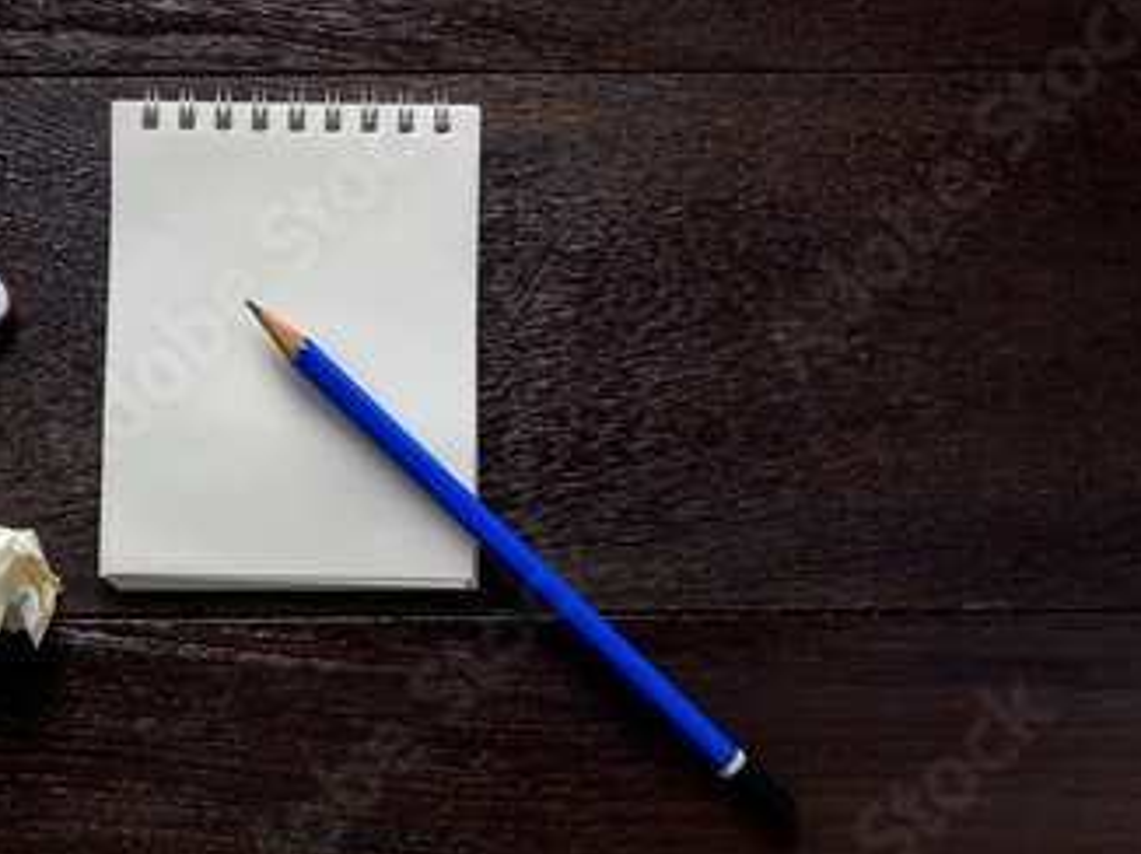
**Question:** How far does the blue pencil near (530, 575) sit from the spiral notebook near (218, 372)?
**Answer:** roughly 89 millimetres

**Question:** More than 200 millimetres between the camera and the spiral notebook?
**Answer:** yes

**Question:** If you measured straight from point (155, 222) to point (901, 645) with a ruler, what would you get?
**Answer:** roughly 210 millimetres

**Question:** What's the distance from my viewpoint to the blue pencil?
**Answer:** roughly 467 millimetres

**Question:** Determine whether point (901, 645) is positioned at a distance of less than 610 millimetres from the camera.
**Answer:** yes

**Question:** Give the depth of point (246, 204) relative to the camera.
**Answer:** roughly 481 millimetres

